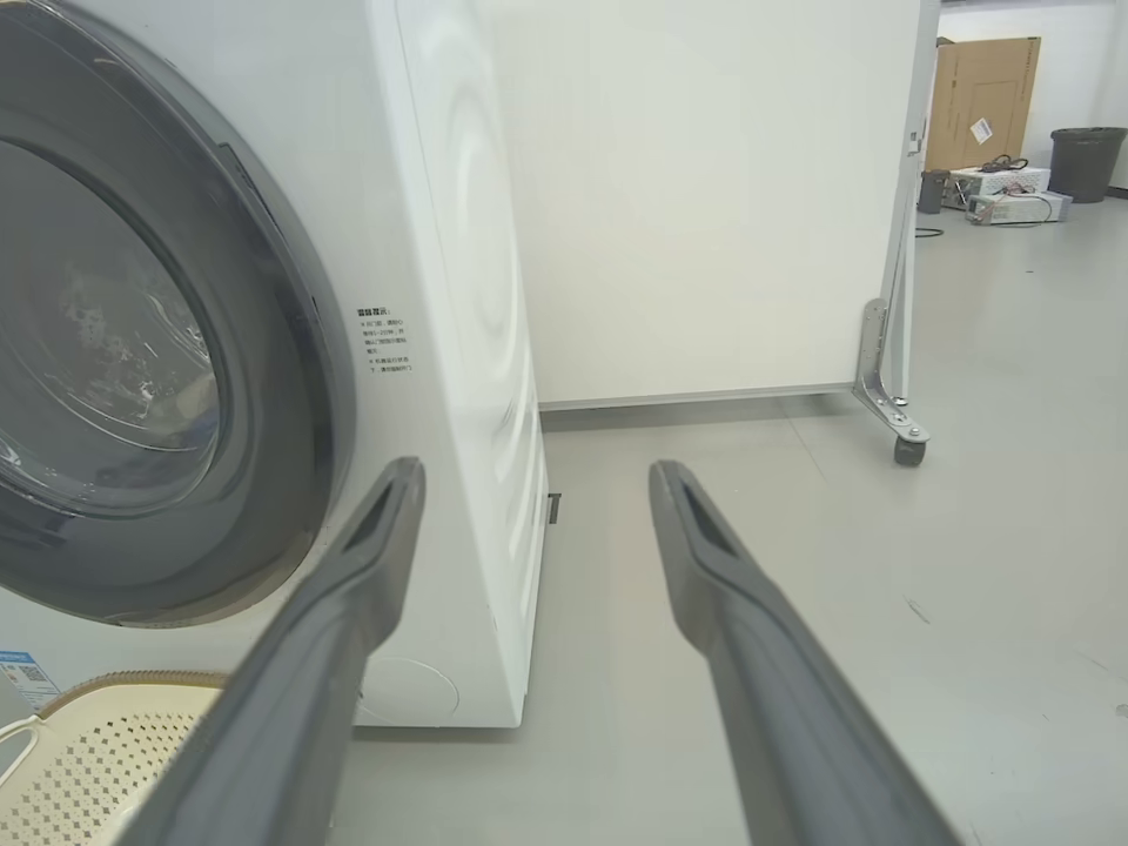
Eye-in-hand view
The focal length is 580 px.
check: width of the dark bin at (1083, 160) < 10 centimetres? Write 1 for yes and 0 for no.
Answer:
0
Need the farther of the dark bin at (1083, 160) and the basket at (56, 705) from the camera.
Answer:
dark bin
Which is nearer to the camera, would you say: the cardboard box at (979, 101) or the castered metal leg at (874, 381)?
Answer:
castered metal leg
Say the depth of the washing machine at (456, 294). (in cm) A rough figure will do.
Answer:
43
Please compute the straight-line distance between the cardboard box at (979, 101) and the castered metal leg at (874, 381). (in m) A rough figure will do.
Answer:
2.64
